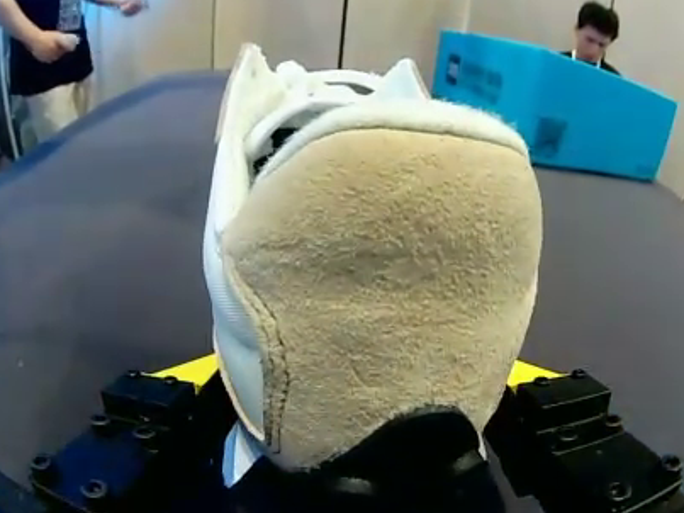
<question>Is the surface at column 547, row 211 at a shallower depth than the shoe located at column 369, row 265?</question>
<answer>no</answer>
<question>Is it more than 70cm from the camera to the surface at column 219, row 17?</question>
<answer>yes</answer>
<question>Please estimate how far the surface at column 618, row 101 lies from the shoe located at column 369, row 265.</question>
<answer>48.2cm</answer>
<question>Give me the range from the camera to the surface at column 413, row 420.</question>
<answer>6.6cm</answer>
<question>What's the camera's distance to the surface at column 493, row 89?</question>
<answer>41.5cm</answer>
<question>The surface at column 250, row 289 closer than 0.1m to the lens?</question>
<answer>yes</answer>
